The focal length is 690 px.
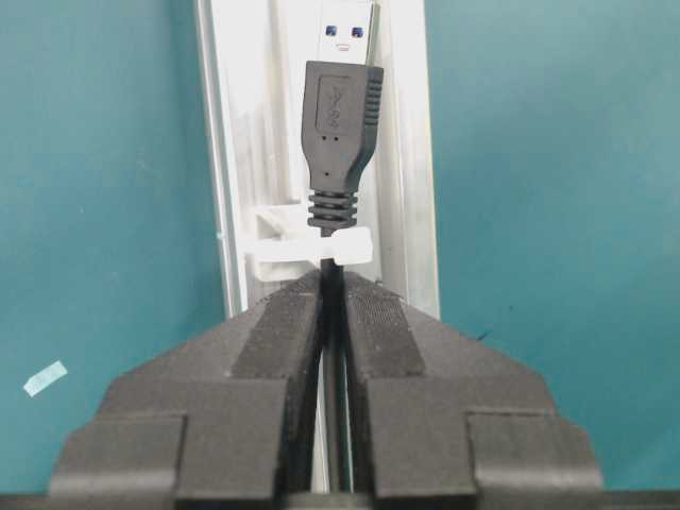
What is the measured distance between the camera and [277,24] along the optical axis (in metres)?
0.195

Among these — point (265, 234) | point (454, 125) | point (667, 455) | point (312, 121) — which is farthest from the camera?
point (667, 455)

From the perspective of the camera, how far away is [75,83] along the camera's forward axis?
0.619 feet

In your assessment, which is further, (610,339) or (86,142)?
(610,339)

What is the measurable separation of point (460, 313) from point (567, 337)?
0.048 metres

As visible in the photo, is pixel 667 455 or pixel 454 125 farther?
pixel 667 455

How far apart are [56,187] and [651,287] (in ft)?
0.720

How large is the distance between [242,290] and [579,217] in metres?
0.135

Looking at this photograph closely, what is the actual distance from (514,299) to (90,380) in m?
0.146

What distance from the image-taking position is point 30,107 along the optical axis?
18.5cm

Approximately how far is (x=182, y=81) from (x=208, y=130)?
0.051 ft

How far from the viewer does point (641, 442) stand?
0.281 m

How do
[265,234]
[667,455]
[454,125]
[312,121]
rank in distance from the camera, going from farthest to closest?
[667,455] → [454,125] → [265,234] → [312,121]

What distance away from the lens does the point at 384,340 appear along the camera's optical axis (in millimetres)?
105

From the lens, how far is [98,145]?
193 mm

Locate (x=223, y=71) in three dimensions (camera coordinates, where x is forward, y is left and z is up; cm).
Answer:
(18.2, 3.0, 5.1)

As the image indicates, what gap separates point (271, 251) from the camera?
162 millimetres

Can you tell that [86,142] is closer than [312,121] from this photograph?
No

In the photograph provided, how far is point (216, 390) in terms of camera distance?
3.22 inches

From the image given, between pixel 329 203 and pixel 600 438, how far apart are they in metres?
0.179

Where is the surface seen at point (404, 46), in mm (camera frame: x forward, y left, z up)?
(199, -20, 63)

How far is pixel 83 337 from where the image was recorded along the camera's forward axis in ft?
0.651

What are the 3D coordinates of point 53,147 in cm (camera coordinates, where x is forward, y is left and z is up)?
(18.9, 7.7, 3.2)
